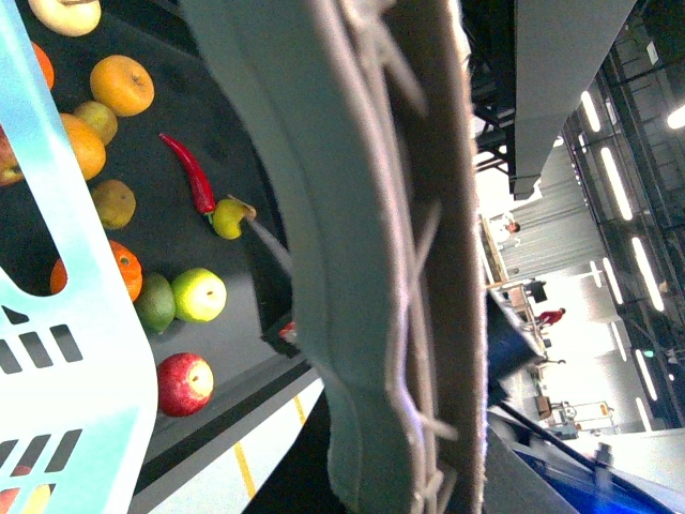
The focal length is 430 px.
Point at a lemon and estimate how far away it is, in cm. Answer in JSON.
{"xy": [112, 197], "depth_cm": 53.4}
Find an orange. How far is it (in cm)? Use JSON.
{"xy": [122, 86], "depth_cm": 57.8}
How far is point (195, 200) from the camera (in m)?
0.72
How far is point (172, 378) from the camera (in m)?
0.53
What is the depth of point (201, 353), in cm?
65.0
